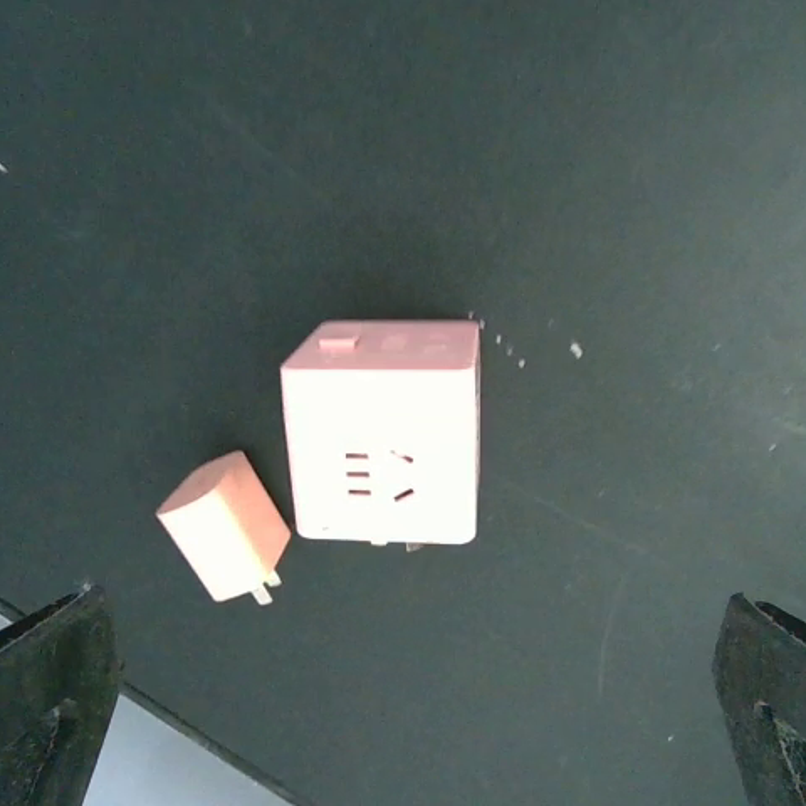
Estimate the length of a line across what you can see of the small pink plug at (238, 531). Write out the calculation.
Actual span: about 4.1 cm
Edge pixels: (190, 564), (275, 507)
Span in pixels = sqrt((275 - 190)^2 + (564 - 507)^2) = 102 px
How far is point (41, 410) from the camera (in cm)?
28.1
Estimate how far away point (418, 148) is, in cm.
22.4
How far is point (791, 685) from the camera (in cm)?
7.6
